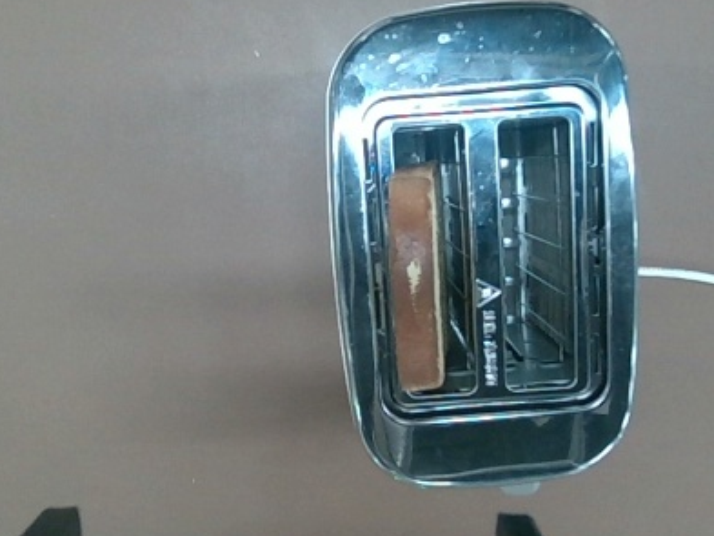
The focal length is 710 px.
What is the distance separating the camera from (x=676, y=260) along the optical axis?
54.4 cm

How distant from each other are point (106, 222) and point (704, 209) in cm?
45.8

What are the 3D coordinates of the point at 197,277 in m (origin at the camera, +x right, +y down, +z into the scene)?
(-0.125, 0.007, 0.546)

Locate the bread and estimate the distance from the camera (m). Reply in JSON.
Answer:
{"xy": [416, 282], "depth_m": 0.312}

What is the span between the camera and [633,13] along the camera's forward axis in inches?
20.39

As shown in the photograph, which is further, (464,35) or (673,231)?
(673,231)

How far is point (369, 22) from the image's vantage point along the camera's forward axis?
20.45 inches

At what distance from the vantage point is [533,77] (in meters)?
0.345

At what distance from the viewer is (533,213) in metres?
0.435

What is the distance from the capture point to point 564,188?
14.72 inches

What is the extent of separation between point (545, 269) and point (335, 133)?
0.156 meters

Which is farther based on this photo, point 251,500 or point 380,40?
point 251,500

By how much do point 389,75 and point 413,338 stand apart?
0.427ft

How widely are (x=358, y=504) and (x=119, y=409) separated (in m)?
0.209

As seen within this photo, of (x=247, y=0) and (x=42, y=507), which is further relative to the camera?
(x=42, y=507)

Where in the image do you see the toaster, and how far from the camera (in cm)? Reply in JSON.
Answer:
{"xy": [484, 108], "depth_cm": 34.9}

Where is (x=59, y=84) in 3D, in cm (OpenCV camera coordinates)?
(-22.5, -13.9, 52.5)

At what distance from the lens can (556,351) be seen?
41.3 cm

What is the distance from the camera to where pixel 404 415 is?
1.221 feet
